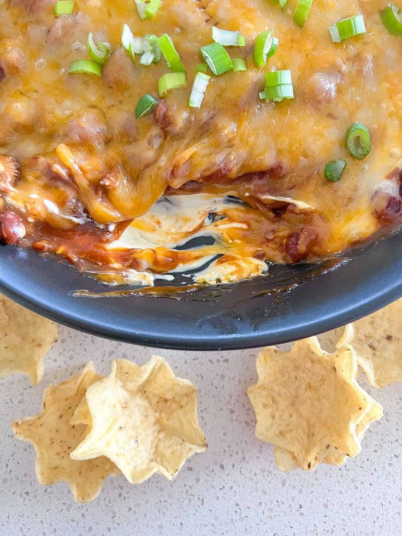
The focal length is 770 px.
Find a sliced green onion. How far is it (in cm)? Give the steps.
Position in the image: (170, 54)
Edge pixels: (161, 35), (179, 72)
Size in pixels = √((179 − 161)² + (72 − 35)²) = 41 px
Physical size ≈ 1.4 cm
Distance = focal length × physical size ÷ size in pixels = 770 × 1.4 ÷ 41 = 26.3 cm
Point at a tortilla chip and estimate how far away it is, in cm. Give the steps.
Position in the image: (64, 439)
Edge pixels: (55, 386), (76, 500)
Size in pixels = √((76 − 55)² + (500 − 386)²) = 116 px
Physical size ≈ 4.8 cm
Distance = focal length × physical size ÷ size in pixels = 770 × 4.8 ÷ 116 = 31.9 cm
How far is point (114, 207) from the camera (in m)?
0.285
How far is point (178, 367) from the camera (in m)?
0.338
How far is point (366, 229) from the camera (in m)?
0.276
